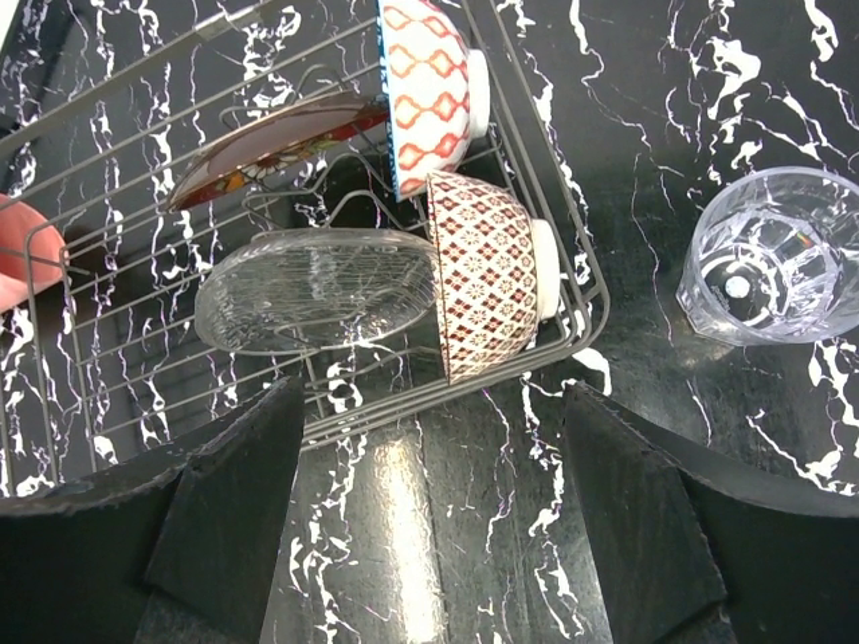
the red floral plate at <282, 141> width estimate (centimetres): 3
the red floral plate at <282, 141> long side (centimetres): 13
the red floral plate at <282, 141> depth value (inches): 11
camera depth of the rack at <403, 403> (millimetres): 367
